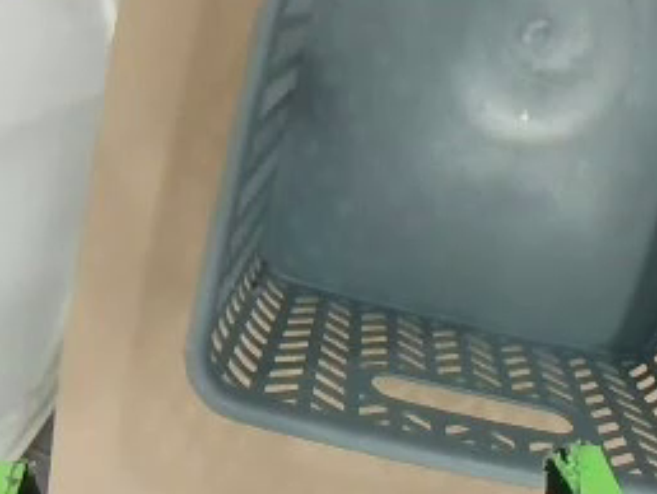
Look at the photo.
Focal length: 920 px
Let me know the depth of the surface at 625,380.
around 0.413 meters
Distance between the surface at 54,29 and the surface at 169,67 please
around 0.722 meters
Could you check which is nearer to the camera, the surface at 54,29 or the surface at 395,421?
the surface at 395,421
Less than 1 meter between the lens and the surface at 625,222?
yes
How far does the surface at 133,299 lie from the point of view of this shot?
around 0.446 meters
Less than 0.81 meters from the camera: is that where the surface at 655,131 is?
yes
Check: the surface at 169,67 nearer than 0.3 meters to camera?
no
